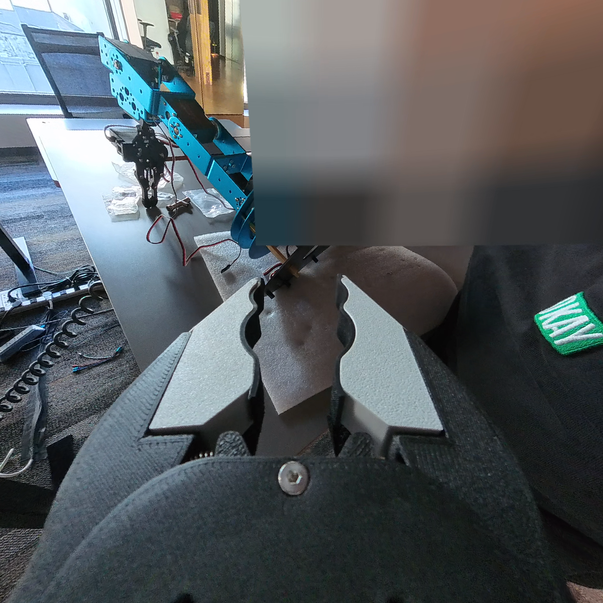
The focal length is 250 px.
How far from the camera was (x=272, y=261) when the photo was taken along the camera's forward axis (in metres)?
0.37

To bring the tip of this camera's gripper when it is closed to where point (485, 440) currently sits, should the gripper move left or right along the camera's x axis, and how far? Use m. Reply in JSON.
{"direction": "right", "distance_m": 0.044}

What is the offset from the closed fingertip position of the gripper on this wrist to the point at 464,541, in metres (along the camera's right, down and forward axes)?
(0.028, 0.054, -0.111)

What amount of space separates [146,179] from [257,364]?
40.9 cm

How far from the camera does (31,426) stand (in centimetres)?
101.9

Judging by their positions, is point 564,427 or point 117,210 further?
point 117,210

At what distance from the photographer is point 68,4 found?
2142 mm

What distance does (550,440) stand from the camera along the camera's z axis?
0.18m

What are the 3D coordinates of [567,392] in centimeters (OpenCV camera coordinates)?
(18.4, 6.3, 17.5)

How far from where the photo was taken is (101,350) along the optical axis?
1.28 m

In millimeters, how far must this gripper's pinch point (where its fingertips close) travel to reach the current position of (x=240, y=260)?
229

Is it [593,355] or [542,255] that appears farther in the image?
[542,255]

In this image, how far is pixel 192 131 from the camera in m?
0.28

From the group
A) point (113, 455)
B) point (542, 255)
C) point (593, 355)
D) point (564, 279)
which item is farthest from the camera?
point (542, 255)

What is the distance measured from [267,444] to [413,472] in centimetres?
19.4

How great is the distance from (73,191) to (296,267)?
1.263ft

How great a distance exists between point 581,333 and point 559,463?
90 millimetres

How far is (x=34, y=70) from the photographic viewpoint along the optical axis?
222.2 cm

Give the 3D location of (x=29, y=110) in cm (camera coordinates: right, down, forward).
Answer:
(-233.0, -163.9, 216.6)

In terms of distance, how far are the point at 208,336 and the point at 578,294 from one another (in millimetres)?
253

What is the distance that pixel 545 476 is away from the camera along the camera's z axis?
17.9cm

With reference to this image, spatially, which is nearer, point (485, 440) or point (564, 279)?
point (485, 440)

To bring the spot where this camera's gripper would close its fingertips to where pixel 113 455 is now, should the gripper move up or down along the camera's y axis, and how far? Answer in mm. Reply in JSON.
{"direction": "down", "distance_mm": 49}

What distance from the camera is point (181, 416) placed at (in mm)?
65

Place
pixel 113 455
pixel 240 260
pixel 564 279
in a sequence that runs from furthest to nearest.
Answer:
pixel 240 260
pixel 564 279
pixel 113 455

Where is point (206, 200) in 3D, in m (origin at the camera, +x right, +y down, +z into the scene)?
(-0.168, -0.178, 0.445)

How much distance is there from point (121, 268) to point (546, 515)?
0.47m
